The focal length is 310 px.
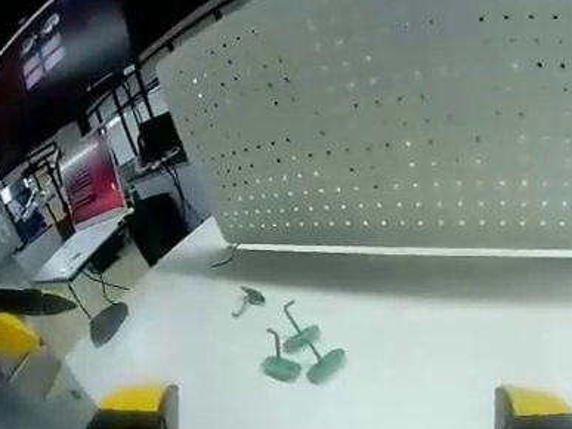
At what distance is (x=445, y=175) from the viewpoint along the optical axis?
1.033 feet

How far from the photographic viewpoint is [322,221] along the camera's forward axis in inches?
17.53

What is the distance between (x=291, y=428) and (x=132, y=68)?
712mm

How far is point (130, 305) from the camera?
1.791ft

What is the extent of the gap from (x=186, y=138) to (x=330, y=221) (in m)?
0.280

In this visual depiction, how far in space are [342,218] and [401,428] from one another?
28.2 centimetres

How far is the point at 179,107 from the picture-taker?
478 millimetres

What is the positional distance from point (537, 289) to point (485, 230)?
0.097m

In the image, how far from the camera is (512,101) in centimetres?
23.5

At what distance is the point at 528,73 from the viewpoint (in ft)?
0.691

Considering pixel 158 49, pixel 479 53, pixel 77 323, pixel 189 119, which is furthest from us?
pixel 158 49

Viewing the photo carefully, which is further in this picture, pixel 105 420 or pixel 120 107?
pixel 120 107

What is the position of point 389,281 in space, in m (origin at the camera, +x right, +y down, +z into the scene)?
(0.126, 0.082, 0.361)

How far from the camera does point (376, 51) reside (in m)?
0.286

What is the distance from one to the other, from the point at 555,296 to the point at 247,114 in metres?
0.442

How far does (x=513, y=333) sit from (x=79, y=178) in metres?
1.045

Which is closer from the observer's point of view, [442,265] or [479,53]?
[479,53]

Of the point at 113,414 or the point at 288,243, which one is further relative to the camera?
the point at 288,243

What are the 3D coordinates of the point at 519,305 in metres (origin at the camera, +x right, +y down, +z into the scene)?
(0.238, 0.090, 0.246)

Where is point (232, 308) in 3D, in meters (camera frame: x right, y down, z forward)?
(-0.078, 0.131, 0.425)

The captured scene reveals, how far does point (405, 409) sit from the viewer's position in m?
0.210

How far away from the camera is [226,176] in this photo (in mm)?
502

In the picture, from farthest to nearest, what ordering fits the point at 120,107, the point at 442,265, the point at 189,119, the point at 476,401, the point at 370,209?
the point at 120,107
the point at 189,119
the point at 370,209
the point at 442,265
the point at 476,401
